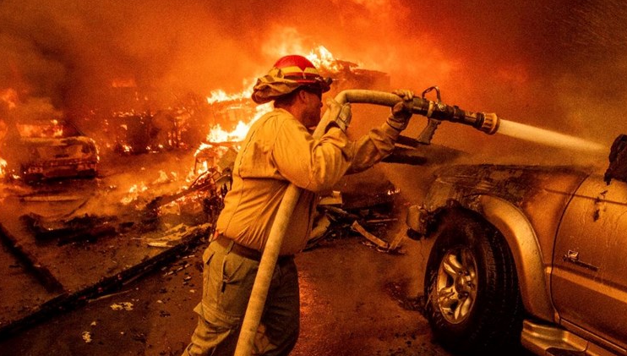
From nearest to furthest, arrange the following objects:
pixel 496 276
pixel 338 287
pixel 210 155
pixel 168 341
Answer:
1. pixel 496 276
2. pixel 168 341
3. pixel 338 287
4. pixel 210 155

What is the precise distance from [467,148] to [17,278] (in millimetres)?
9529

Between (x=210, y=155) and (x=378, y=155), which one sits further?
(x=210, y=155)

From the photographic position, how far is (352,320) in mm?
4072

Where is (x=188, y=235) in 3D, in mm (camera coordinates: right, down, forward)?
(-1724, 779, 6100)

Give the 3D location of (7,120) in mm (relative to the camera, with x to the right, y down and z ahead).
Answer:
(-9271, -1766, 13059)

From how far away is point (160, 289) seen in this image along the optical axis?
15.4 feet

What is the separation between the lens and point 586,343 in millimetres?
2568

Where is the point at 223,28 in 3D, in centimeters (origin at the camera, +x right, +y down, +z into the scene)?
(-429, -716, 2025)

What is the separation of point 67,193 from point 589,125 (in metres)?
10.3

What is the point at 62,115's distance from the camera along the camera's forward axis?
13290 millimetres

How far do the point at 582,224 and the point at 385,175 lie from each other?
191 inches

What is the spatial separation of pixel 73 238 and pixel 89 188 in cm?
414

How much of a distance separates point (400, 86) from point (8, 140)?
13.0m

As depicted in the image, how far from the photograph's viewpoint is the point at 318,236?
3.17 metres

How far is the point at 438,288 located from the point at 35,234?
18.5 feet

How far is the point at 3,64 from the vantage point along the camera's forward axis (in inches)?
603

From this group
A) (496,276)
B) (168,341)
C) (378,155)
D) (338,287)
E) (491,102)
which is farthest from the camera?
(491,102)

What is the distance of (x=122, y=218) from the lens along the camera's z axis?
7.18 metres

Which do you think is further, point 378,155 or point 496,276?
point 496,276

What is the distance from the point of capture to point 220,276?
94.0 inches

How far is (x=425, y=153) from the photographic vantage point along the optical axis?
506 centimetres
